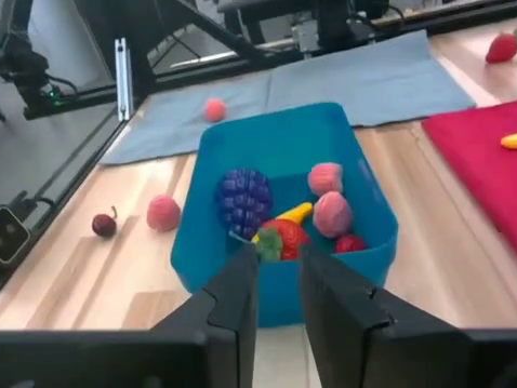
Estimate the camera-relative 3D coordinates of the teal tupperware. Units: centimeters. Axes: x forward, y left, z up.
(33.4, -3.4, 5.0)
